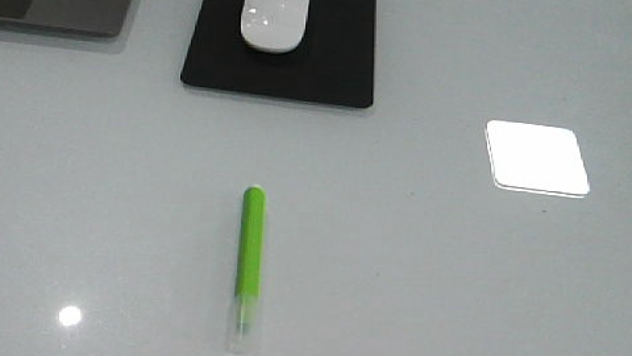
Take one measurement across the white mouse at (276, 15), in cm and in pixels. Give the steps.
Actual size ≈ 5.6 cm
Opposite edges: (243, 11), (305, 20)
Size in pixels = sqrt((305 - 243)^2 + (20 - 11)^2) = 63 px
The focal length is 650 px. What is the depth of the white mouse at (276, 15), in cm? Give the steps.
Depth = focal length * actual size / size in pixels = 650 * 5.6 / 63 = 57.8 cm
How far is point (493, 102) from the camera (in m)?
0.559
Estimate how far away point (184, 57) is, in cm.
57.1
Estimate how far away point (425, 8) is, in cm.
63.8
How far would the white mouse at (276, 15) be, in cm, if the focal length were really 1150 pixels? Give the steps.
Depth = focal length * actual size / size in pixels = 1150 * 5.6 / 63 = 102.2 cm
